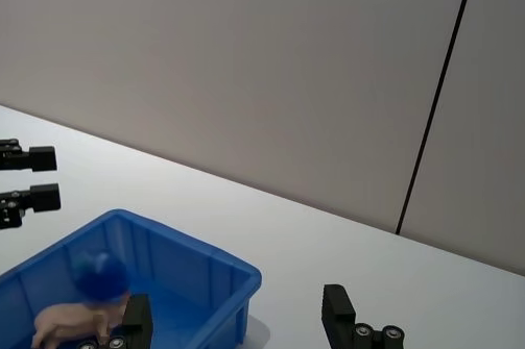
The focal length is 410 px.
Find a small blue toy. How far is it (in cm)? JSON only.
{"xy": [99, 275], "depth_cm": 34.8}
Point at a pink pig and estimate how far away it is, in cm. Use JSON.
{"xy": [61, 323], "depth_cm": 34.8}
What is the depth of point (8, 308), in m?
0.340
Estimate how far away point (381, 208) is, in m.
0.518
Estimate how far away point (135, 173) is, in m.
0.632
